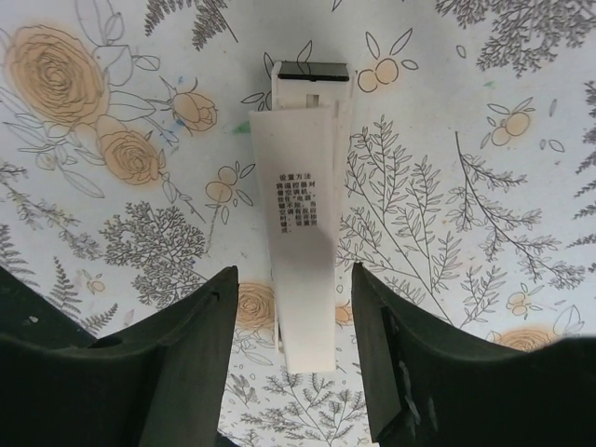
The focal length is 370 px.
### What distance separates point (x=534, y=279) from the slim white remote control located at (x=303, y=243) in inches? No need to be exact.
I get 5 in.

### What depth does the camera see the slim white remote control located at (x=303, y=243) at in inches? No need to be exact.
I'd say 6 in.

### Looking at this photo, what's the depth of point (x=41, y=242) in inches? No need to be exact.
Close to 8 in.

### Which has the larger depth value, point (x=119, y=92) or point (x=534, y=279)?
Point (x=534, y=279) is farther.

### How far off is point (x=139, y=207) from whoever took this picture in inches? No need to be exact.
Approximately 7 in.

